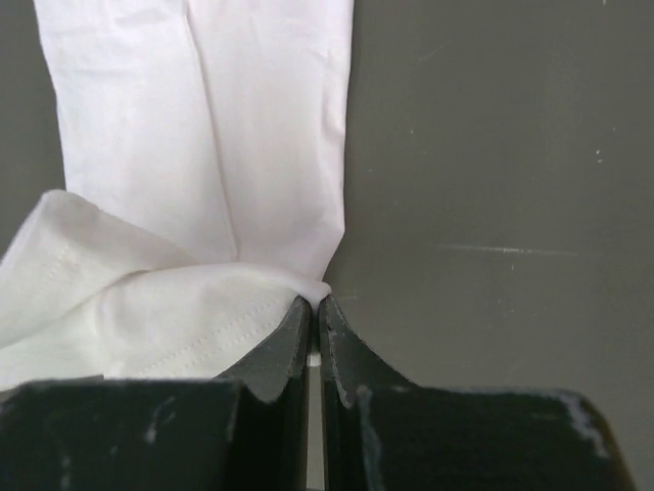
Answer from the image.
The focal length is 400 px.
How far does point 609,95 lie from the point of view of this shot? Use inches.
9.0 inches

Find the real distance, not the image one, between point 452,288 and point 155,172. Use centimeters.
21.6 centimeters

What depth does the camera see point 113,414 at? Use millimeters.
32 millimeters

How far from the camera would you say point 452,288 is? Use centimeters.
25.7 centimeters

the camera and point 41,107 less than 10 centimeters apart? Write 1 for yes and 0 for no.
0

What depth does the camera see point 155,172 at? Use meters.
0.279 meters

